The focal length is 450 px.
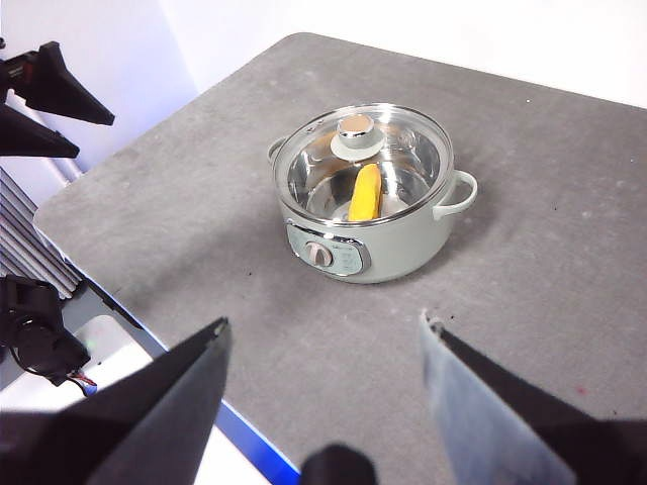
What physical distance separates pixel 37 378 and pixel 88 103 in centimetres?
42.9

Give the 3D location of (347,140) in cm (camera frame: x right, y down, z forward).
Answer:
(1.9, -12.4, 56.1)

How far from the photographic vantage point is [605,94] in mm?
789

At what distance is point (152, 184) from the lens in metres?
0.85

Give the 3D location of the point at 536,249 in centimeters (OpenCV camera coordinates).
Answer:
(27.7, 1.1, 62.0)

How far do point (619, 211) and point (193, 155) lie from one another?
28.46 inches

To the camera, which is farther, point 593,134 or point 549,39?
point 549,39

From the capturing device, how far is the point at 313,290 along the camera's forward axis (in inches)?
25.18

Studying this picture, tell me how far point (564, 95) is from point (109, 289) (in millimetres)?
830

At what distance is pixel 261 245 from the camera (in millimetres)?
710

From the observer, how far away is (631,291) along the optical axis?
0.56 m

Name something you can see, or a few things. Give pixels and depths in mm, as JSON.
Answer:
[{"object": "pot", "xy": [399, 254], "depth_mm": 566}]

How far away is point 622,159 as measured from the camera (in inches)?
27.27

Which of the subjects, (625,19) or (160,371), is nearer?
(160,371)

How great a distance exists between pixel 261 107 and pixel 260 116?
33mm

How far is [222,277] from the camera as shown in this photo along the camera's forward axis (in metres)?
0.68

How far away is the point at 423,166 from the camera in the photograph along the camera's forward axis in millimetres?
634

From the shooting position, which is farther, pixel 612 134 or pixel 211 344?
pixel 612 134
